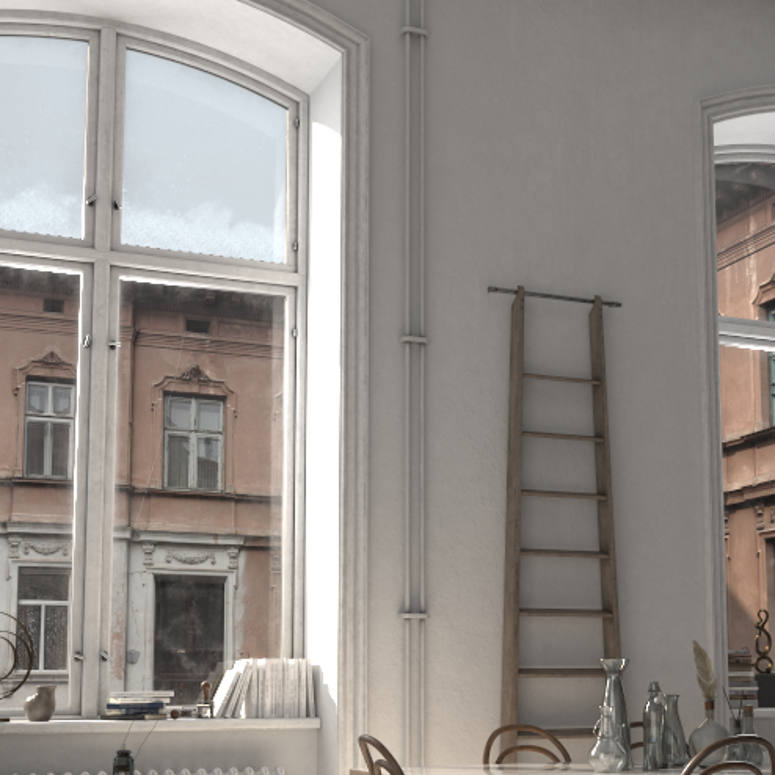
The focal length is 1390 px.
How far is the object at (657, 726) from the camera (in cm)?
490.3
